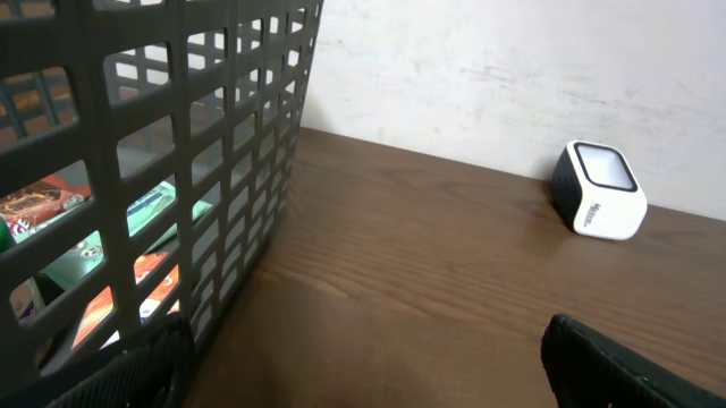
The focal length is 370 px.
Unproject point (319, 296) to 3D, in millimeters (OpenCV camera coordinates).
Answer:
(-40, 79, 318)

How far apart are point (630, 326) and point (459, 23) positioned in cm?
41.9

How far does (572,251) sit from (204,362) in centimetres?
40.8

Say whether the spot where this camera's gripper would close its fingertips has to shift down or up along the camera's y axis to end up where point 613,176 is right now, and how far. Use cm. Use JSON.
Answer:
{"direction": "up", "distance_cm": 7.1}

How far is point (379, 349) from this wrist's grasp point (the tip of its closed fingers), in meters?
0.204

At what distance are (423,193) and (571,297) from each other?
21.1cm

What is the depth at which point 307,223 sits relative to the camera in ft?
1.311

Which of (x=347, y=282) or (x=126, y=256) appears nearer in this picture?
(x=126, y=256)

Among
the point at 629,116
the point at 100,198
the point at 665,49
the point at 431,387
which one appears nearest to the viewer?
the point at 100,198

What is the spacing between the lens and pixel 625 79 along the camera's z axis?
509 millimetres

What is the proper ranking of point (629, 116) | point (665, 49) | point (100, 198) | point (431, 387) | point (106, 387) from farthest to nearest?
point (629, 116) > point (665, 49) > point (431, 387) > point (100, 198) > point (106, 387)

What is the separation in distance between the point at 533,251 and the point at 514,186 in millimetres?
158

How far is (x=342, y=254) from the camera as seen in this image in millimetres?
368

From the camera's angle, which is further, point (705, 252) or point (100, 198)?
point (705, 252)

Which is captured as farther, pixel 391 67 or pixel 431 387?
pixel 391 67

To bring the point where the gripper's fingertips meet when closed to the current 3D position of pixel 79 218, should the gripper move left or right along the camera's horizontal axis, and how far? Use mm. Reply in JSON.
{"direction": "left", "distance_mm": 75}

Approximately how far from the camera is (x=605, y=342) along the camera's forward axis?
0.250 ft

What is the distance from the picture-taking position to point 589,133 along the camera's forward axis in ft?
1.816

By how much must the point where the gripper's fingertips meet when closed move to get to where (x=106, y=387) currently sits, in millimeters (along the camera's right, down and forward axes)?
(-47, 0, -28)

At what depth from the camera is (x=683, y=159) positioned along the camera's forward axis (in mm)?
552

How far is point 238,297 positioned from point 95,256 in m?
0.105

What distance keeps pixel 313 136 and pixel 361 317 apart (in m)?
0.359

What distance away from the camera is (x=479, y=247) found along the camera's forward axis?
0.415 meters

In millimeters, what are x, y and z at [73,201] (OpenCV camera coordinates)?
(-246, -3, 307)

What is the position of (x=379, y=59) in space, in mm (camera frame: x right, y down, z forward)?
(20, -216, 547)

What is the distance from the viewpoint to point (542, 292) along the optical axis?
0.368 m

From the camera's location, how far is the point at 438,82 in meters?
0.549
